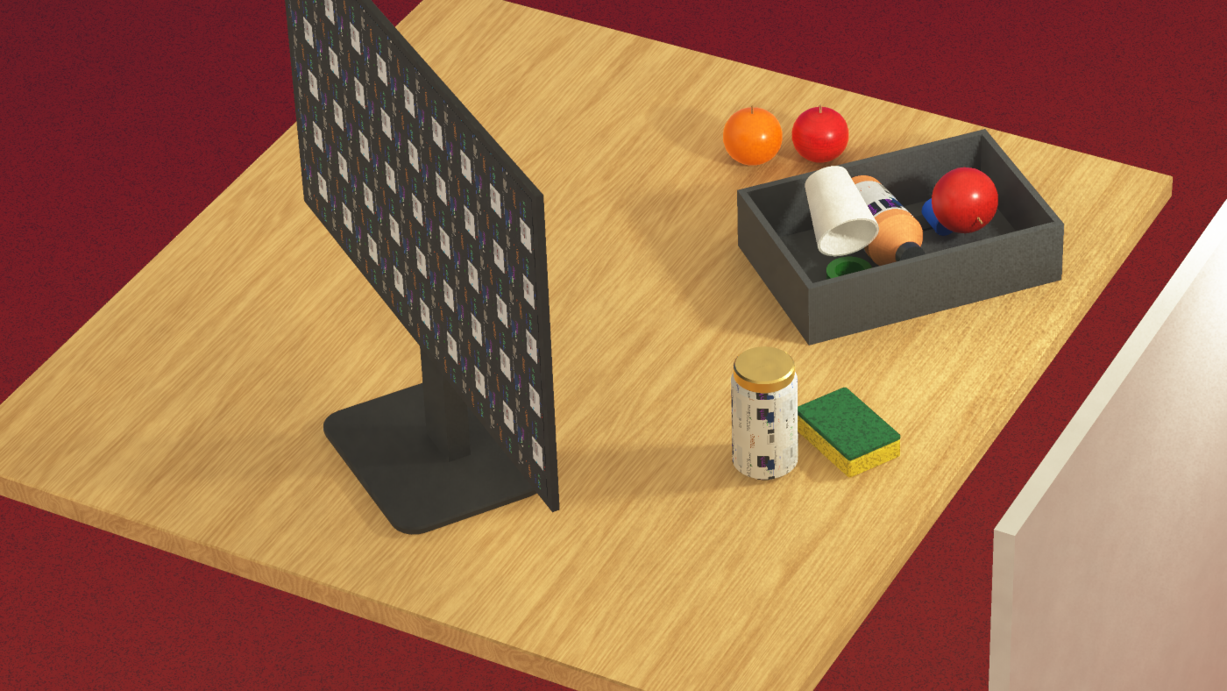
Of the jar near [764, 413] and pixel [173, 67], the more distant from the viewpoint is pixel [173, 67].
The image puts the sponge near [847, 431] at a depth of four hundred eleven centimetres.
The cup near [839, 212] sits four hundred twenty-eight centimetres from the camera.
